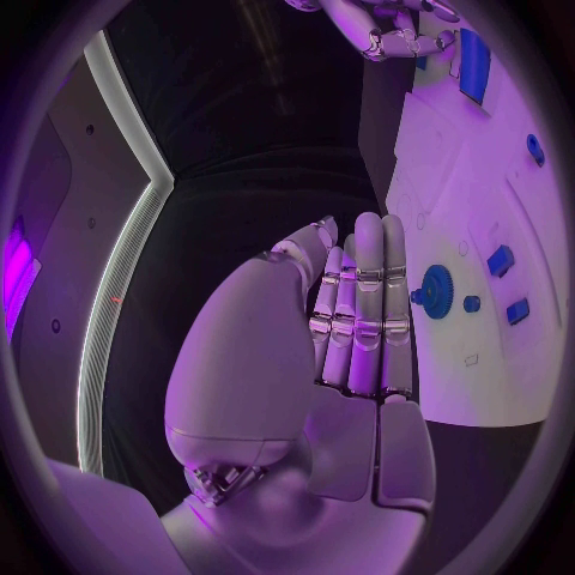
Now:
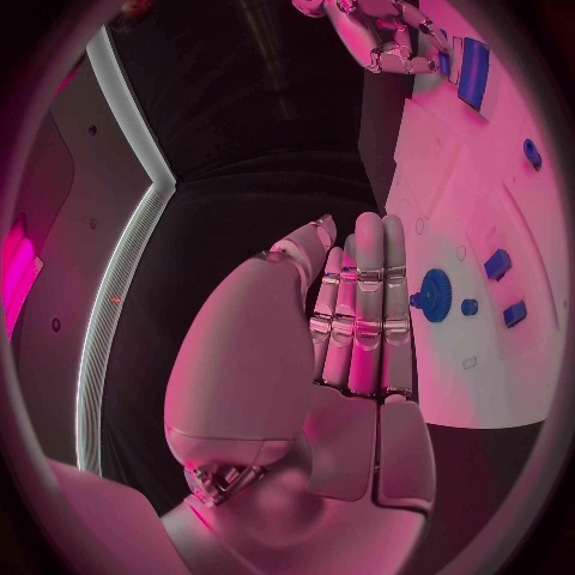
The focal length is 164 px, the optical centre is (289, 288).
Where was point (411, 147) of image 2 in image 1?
[412, 142]
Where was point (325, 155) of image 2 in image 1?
[324, 150]
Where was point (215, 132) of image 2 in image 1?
[213, 128]
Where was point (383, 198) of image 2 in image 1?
[384, 193]
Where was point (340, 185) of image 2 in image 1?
[340, 180]
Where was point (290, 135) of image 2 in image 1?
[289, 131]
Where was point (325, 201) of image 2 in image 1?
[324, 197]
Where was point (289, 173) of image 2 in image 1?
[288, 168]
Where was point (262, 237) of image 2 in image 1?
[261, 233]
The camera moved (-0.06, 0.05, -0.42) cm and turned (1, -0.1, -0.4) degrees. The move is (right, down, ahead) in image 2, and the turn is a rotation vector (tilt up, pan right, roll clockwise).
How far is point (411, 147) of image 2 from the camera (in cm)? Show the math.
In image 1: (412, 142)
Lens distortion: too large to triangulate
Estimated depth ~ 19.2 cm
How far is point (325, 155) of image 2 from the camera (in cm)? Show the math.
In image 1: (324, 150)
Lens distortion: too large to triangulate
Estimated depth ~ 89.0 cm
